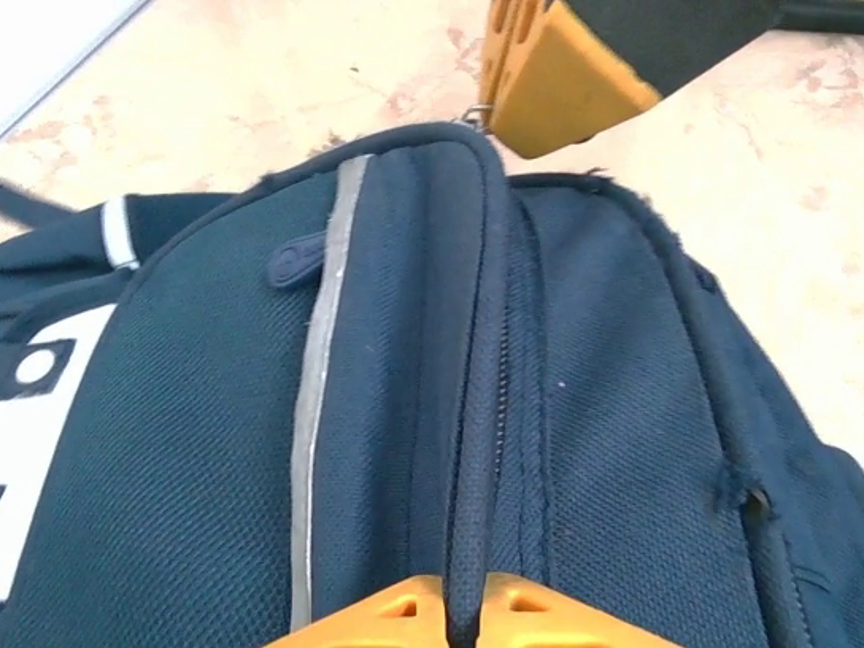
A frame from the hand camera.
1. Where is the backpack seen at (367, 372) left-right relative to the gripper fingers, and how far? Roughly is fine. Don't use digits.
Left by two centimetres
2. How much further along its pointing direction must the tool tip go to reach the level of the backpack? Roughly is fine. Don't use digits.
Four centimetres
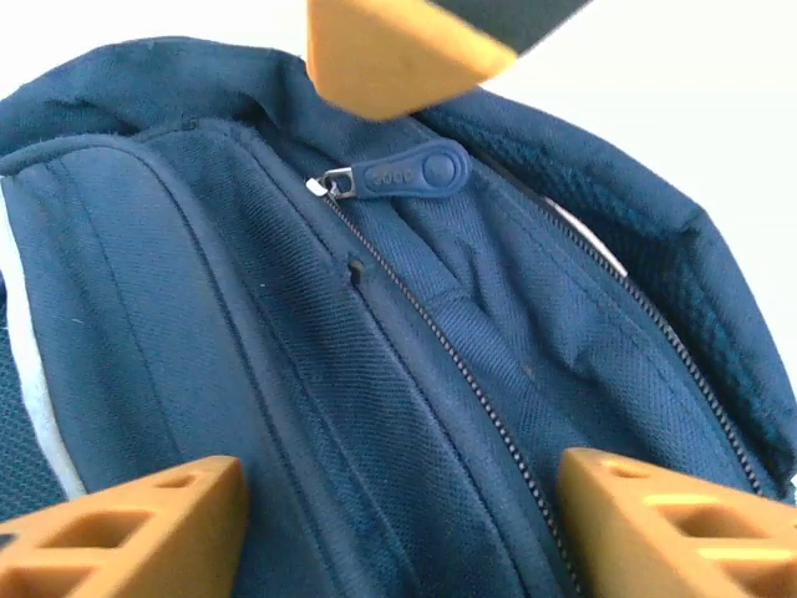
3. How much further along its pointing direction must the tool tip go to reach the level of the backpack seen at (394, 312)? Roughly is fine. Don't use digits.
Two centimetres
